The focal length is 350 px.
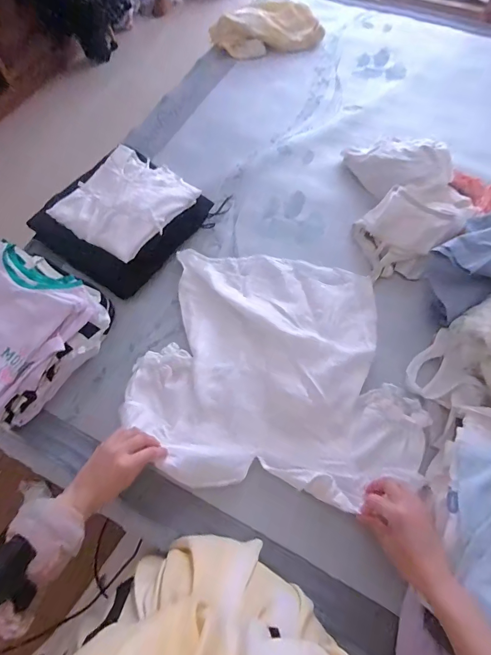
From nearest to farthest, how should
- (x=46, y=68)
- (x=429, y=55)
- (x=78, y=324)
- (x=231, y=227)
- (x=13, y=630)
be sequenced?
(x=13, y=630), (x=78, y=324), (x=231, y=227), (x=429, y=55), (x=46, y=68)

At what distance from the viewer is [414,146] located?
0.80m

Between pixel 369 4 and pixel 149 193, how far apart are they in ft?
3.97

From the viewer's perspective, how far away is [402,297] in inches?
30.02

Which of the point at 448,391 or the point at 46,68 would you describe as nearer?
the point at 448,391

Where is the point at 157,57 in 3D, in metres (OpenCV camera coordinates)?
(-0.484, -1.480, 1.808)

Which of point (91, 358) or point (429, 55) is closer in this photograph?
point (91, 358)

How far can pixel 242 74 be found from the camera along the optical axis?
3.500ft

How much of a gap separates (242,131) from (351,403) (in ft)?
2.54

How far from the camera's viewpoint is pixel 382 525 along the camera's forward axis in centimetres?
54.0

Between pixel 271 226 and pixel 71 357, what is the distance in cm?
52.5

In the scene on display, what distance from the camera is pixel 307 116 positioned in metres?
0.98

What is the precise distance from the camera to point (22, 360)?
0.58 metres

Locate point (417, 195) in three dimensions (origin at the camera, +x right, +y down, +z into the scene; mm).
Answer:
(381, -294, 769)

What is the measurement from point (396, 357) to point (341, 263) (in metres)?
0.23

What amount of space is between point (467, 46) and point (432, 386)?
3.823ft

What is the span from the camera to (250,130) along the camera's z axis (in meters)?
0.95

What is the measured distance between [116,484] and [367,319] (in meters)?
0.53

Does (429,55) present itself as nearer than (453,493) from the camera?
No

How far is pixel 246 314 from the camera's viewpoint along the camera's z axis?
723 mm

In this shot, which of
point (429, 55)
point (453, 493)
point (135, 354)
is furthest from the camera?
point (429, 55)

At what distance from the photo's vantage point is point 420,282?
76.2 centimetres

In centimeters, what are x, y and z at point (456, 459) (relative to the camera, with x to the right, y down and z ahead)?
(32.2, 19.9, 56.1)
